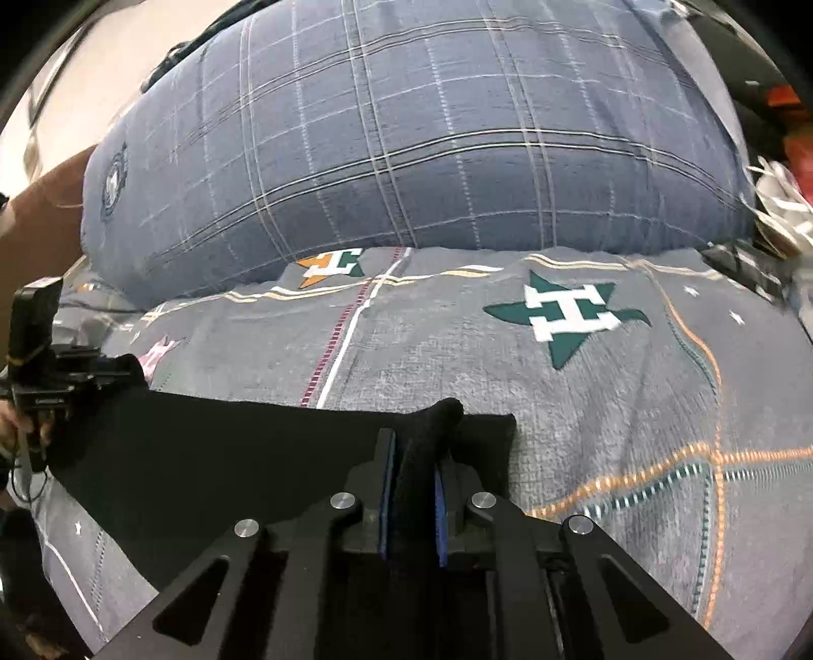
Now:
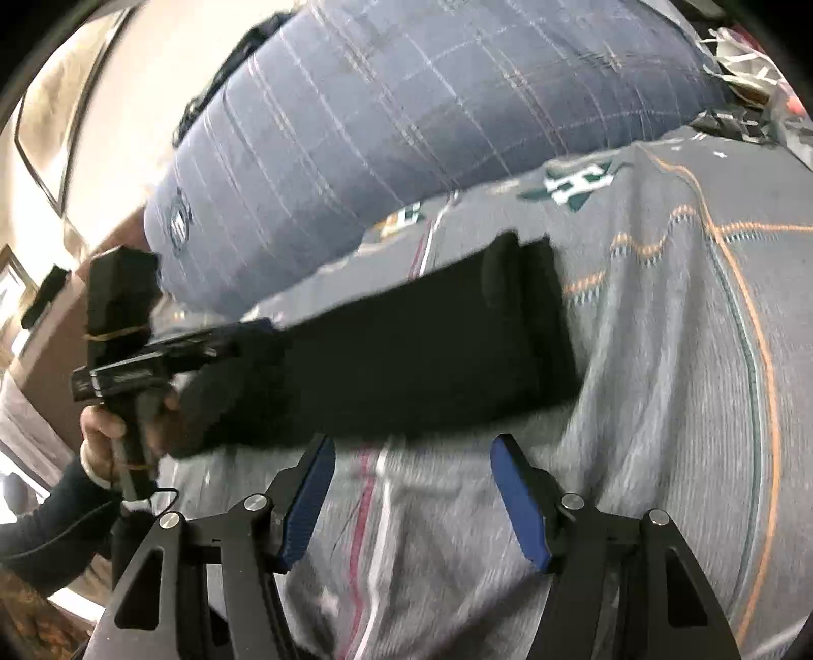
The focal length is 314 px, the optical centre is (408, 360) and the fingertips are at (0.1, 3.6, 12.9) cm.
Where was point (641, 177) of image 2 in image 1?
[651, 344]
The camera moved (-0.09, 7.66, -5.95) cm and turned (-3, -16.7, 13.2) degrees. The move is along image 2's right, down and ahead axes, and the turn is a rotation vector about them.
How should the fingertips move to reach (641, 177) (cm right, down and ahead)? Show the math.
In image 1: (651, 344)
Lens distortion: too large to triangulate
Depth: about 14.9 cm
Right of the camera: about 16.7 cm
Down from the camera: about -13.1 cm
Offset = (right, down, depth) - fingertips = (16.7, -13.1, 14.9) - (0.1, 3.6, 12.9) = (16.6, -16.7, 2.0) cm
Between the fingers? no
